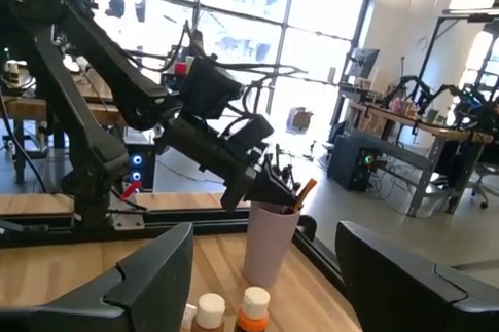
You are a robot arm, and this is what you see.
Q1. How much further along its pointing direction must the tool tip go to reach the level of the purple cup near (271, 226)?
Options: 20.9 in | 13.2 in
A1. 13.2 in

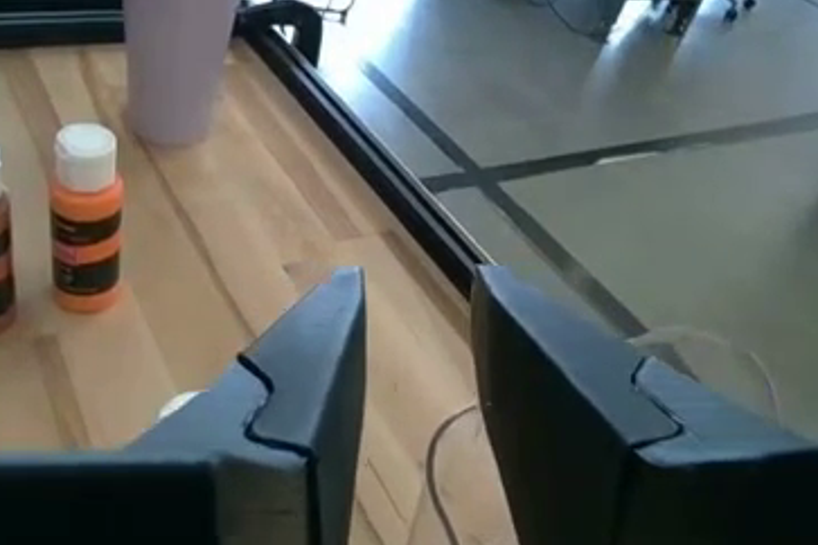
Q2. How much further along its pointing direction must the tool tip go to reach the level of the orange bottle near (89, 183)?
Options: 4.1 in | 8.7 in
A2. 8.7 in

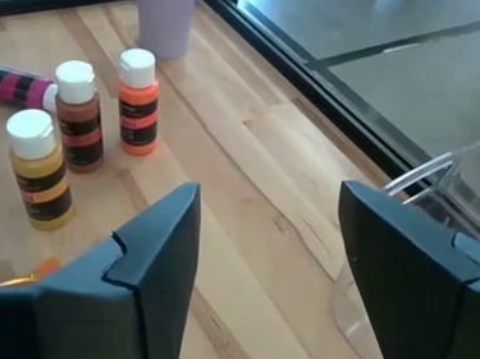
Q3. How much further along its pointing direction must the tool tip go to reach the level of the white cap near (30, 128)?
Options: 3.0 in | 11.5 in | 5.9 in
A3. 5.9 in

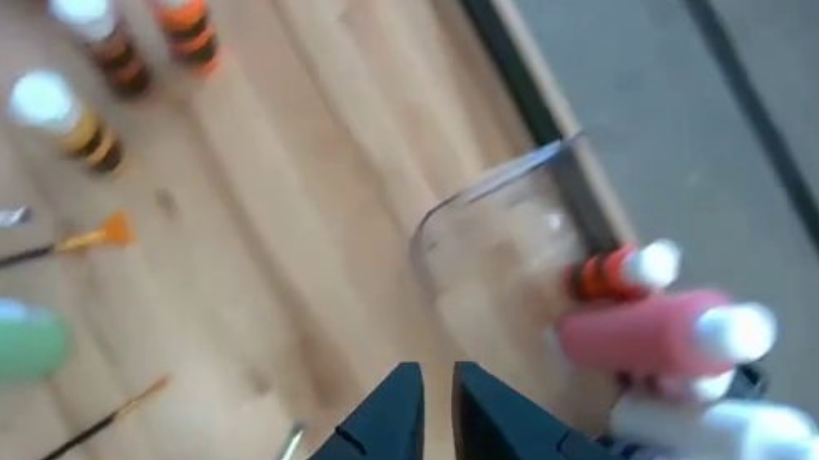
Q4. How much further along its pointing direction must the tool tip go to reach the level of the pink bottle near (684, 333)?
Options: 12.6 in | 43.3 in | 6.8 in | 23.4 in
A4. 6.8 in

